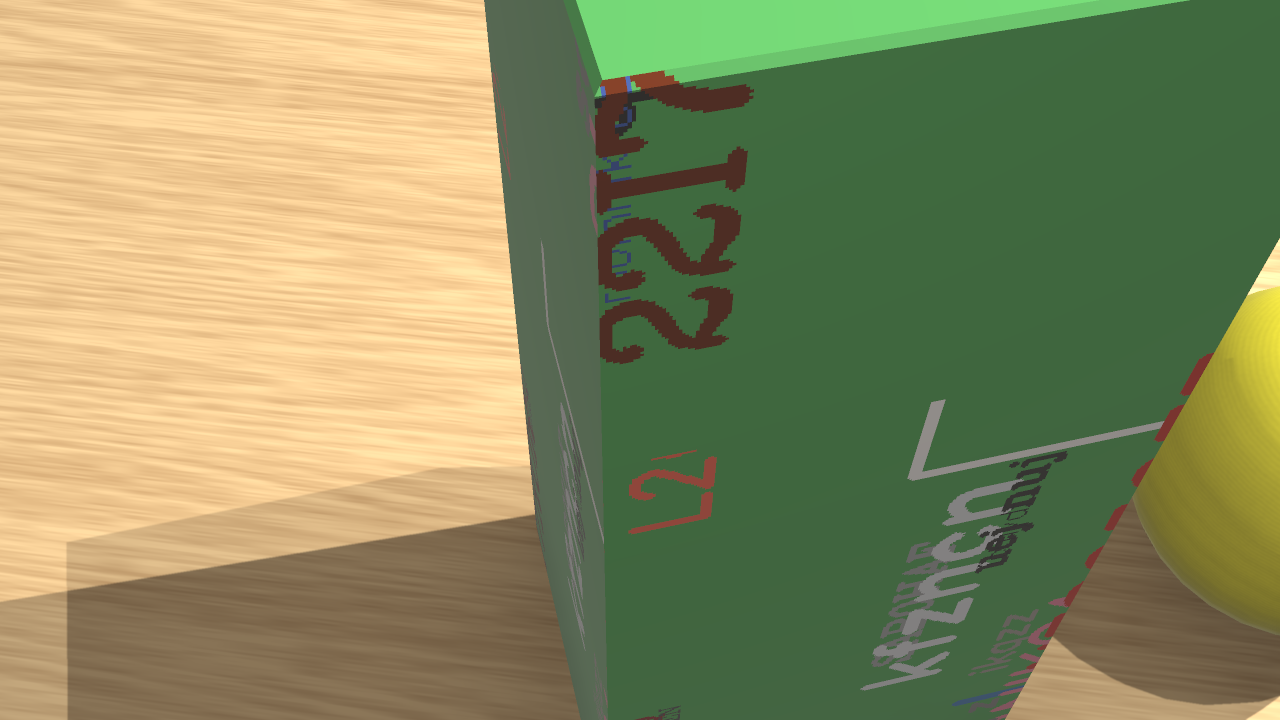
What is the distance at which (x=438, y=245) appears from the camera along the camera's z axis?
338 millimetres

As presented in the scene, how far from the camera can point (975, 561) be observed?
0.191m

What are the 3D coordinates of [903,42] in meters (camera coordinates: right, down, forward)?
(0.020, -0.025, 0.109)

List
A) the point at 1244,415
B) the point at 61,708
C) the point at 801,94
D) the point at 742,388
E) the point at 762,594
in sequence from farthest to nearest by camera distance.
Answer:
the point at 61,708
the point at 1244,415
the point at 762,594
the point at 742,388
the point at 801,94

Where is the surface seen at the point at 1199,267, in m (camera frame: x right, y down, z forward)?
(0.058, -0.010, 0.145)

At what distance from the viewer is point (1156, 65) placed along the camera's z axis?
119mm

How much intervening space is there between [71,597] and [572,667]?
0.340ft

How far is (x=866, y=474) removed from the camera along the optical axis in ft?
0.537

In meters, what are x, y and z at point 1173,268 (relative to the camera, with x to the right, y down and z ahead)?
(0.055, -0.009, 0.144)

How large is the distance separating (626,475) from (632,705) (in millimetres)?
63

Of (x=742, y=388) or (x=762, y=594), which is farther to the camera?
(x=762, y=594)

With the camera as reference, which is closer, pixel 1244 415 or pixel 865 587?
pixel 865 587

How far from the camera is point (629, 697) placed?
200 mm

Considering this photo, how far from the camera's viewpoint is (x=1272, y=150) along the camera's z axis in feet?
0.434

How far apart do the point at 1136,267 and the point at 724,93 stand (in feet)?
0.184

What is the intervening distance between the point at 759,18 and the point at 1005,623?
0.425 feet

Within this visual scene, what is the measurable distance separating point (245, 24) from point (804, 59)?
12.15 inches

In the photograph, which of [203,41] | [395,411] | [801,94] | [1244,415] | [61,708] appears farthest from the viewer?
[203,41]

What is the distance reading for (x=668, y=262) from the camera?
12.4cm

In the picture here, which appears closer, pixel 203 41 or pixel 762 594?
pixel 762 594

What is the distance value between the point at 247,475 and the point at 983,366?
19.3cm

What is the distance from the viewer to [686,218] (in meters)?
0.120

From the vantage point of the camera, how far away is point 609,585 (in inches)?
6.71
